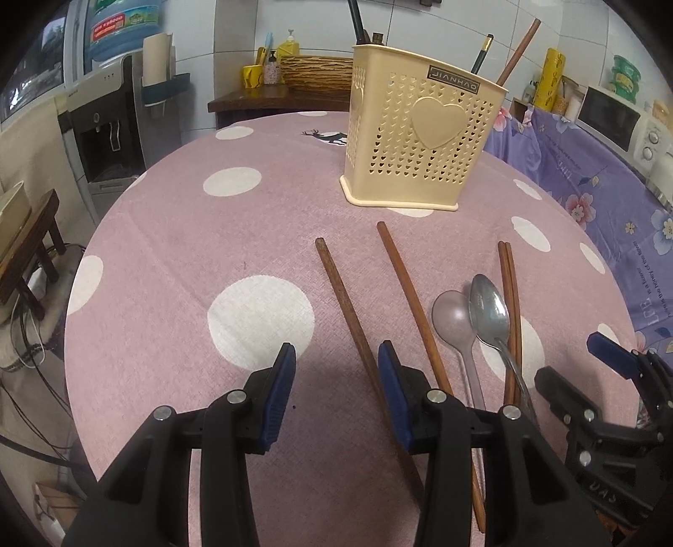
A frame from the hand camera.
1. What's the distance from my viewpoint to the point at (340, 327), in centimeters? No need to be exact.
Somewhere near 16 cm.
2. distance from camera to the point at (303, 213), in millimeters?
229 mm.
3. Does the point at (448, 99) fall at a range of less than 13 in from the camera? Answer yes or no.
Yes
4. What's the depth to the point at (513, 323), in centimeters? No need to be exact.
About 17 cm.
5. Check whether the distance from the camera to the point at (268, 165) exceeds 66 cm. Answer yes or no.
No
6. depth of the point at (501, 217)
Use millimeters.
It's about 279 mm away.
